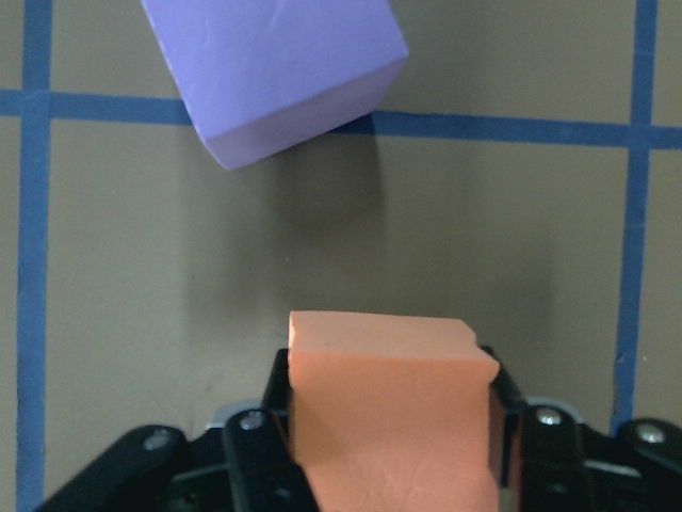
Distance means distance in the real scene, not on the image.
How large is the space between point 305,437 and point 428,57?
151mm

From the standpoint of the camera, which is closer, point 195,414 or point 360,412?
point 360,412

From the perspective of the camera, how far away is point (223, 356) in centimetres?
19.5

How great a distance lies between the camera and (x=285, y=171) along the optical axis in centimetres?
19.4

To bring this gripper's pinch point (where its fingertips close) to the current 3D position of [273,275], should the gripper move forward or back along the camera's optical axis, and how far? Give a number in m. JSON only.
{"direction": "forward", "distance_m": 0.036}

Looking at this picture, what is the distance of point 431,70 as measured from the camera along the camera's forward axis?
0.200 metres

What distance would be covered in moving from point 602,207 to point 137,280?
0.629ft

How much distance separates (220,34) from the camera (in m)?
0.134

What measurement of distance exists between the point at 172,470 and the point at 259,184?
0.385 feet

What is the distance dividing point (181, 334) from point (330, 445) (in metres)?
0.091

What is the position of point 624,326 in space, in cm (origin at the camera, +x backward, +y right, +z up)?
(-21.5, 11.9, -3.1)

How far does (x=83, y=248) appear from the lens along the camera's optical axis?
187 mm

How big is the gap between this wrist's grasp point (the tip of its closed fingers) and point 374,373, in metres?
0.034

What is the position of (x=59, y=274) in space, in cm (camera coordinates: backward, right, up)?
(-18.7, -10.9, -0.8)

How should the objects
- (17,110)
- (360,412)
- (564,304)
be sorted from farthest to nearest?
(564,304) → (17,110) → (360,412)

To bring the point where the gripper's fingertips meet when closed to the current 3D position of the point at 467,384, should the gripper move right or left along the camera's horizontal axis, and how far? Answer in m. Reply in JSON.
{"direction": "right", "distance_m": 0.019}

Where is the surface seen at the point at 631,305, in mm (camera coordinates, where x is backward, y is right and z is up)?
(-214, 122, -22)

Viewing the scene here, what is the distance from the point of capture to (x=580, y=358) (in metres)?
0.213

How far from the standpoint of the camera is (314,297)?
0.648 ft

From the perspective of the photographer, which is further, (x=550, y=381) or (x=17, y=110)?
(x=550, y=381)

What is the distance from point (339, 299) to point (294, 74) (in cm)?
9.2

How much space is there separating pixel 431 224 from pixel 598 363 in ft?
0.313

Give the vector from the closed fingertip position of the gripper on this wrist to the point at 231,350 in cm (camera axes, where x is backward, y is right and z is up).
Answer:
(-3.6, -5.8, 0.1)

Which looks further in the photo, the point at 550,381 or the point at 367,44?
the point at 550,381

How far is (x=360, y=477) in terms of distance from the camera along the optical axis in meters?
0.127

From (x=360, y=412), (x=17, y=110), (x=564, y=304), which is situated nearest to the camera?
(x=360, y=412)

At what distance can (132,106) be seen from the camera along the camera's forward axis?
187 millimetres
